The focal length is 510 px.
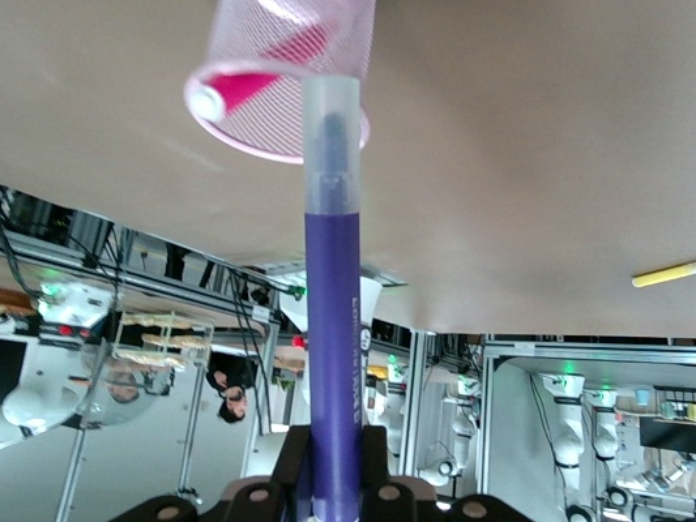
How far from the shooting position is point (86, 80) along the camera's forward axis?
16.38 inches

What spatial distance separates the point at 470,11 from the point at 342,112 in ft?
0.686

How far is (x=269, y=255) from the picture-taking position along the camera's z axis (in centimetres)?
91.4

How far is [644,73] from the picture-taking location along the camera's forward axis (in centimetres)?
32.8

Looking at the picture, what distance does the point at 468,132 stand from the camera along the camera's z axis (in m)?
0.427

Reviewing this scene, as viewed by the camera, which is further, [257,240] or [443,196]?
[257,240]

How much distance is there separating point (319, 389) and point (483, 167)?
1.292ft

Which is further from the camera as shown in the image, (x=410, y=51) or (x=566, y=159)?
(x=566, y=159)

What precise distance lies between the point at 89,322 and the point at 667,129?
1488 mm

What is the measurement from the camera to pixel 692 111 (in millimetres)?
360

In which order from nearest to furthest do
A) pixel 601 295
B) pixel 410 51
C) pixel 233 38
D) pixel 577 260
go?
pixel 233 38
pixel 410 51
pixel 577 260
pixel 601 295

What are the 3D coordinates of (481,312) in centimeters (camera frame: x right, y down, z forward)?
(32.5, 12.6, 122.3)

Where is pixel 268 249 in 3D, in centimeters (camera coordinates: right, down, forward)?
(-13.6, -1.9, 87.3)

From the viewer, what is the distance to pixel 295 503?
12.7cm

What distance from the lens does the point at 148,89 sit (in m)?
0.421

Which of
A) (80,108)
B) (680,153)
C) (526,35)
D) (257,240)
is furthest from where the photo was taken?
(257,240)

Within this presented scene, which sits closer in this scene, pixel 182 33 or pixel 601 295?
pixel 182 33

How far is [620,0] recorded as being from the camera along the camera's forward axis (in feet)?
0.896

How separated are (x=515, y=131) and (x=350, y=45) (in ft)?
0.705

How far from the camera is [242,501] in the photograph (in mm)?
116

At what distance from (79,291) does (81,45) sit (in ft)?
3.939

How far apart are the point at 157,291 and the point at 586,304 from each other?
1.185 meters

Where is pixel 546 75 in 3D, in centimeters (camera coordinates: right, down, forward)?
(13.6, -12.8, 34.1)
